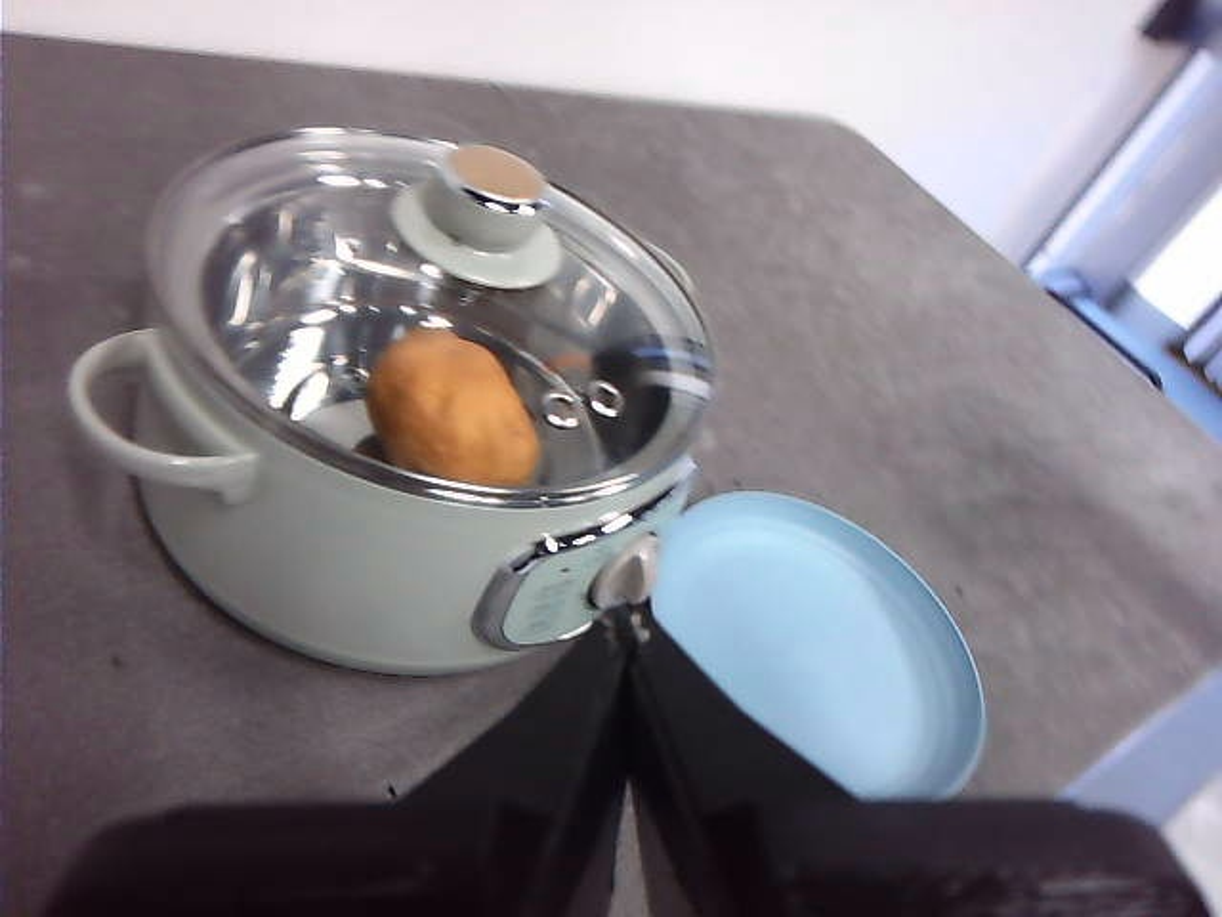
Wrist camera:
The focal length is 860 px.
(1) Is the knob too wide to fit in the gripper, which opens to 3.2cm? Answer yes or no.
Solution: Yes.
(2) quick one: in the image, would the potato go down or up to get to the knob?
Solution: Up.
